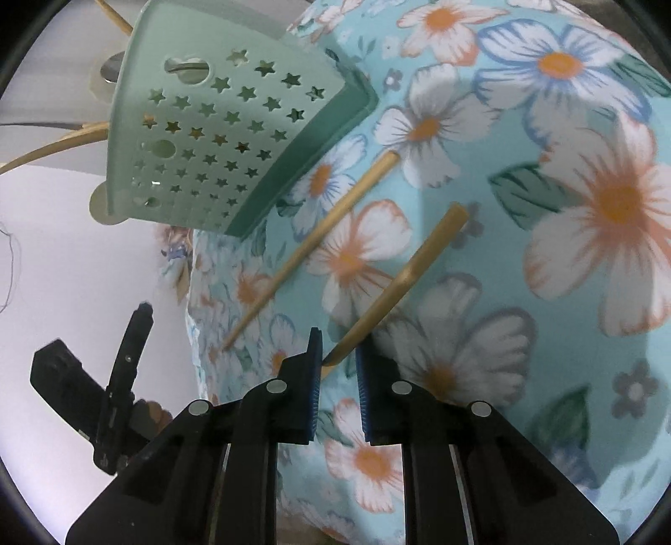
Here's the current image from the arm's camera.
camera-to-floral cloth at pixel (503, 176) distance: 3 inches
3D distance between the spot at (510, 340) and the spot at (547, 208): 2 inches
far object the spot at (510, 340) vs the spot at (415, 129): The spot at (415, 129)
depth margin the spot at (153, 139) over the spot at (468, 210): 1 inch
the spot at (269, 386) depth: 3 inches
